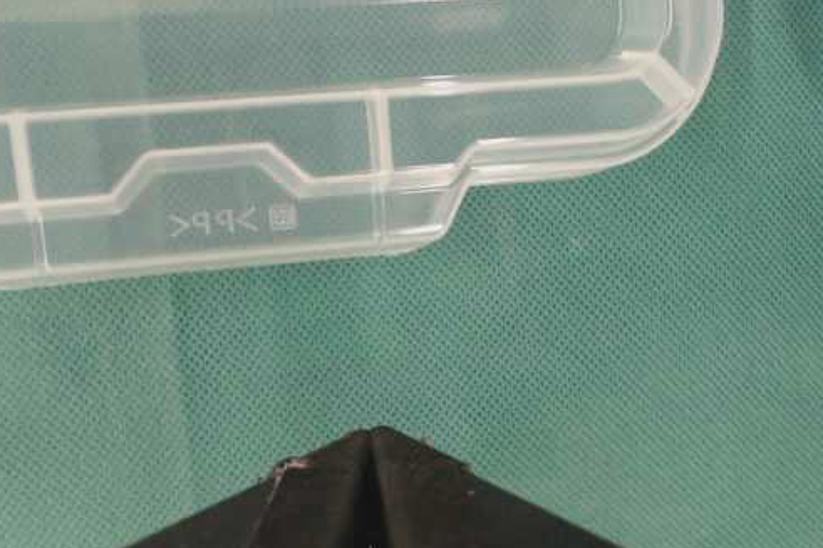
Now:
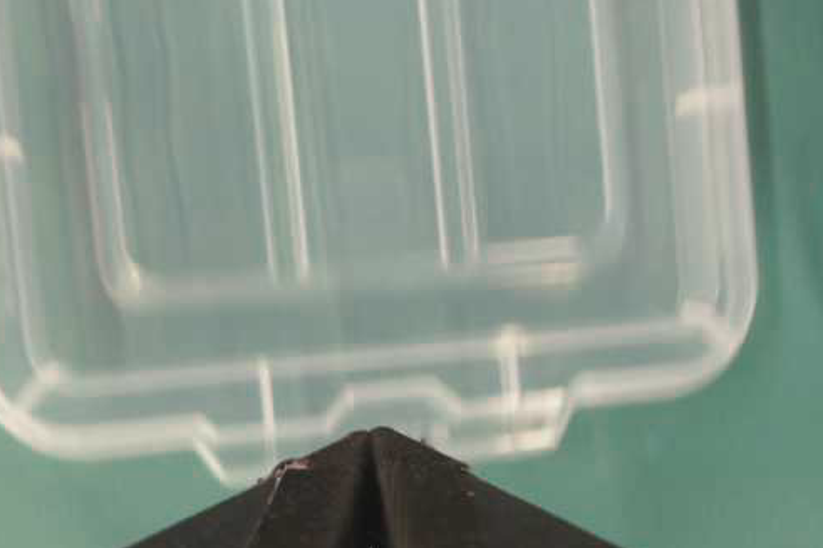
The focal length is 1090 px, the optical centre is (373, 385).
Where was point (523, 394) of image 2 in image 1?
[398, 170]
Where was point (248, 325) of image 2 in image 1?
[0, 60]
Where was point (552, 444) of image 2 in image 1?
[437, 237]
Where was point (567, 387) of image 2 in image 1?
[460, 163]
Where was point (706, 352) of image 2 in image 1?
[651, 115]
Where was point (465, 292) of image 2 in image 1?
[316, 18]
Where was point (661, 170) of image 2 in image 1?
out of view
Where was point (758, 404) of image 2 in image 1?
[717, 188]
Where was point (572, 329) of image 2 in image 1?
[468, 76]
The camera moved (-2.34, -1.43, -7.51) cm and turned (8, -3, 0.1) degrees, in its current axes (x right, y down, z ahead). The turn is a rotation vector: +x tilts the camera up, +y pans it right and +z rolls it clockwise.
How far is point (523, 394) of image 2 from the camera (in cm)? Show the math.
In image 1: (398, 170)
Lens distortion: small
Corrected for the turn = (398, 170) rotated by (-8, 3, -0.1) degrees = (454, 324)
Disparity in y = 324 - 394 = -70 px
Pixels from centre = 324 - 385 = -61 px
Depth = (focal length * move down - pixels from centre * move ahead) / disparity = (1090 * (-1.43) - (-61) * (-7.51)) / (-70) = (-1558.7 - 458.11) / (-70) = -2016.81 / (-70) = 28.8 cm
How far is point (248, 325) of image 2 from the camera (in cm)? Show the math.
In image 1: (0, 60)
Lens distortion: small
Corrected for the turn = (0, 60) rotated by (-8, 3, -0.1) degrees = (73, 224)
Disparity in x = 73 - 248 = -175 px
Pixels from centre = 73 - 373 = -300 px
Depth = (focal length * move right - pixels from centre * move ahead) / disparity = (1090 * (-2.34) - (-300) * (-7.51)) / (-175) = (-2550.6 - 2253) / (-175) = -4803.6 / (-175) = 27.4 cm
